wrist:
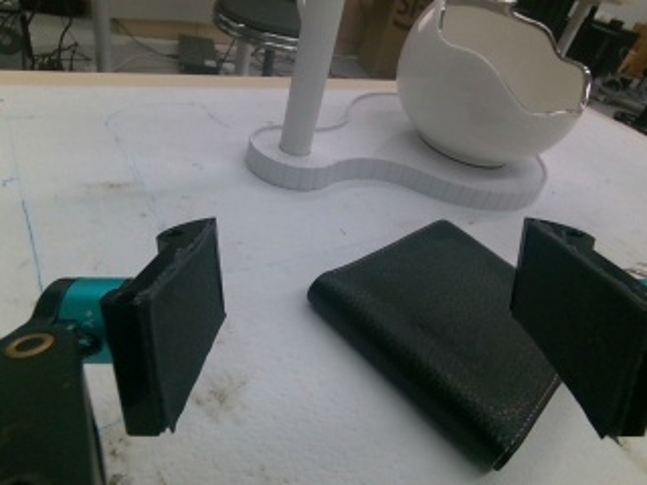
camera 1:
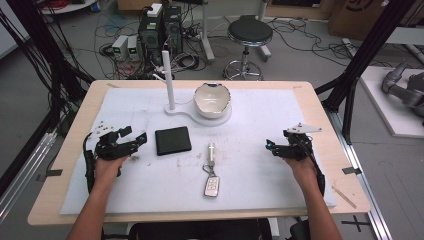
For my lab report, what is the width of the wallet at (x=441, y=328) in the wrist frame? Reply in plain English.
The breadth of the wallet at (x=441, y=328) in the wrist frame is about 9.5 cm.

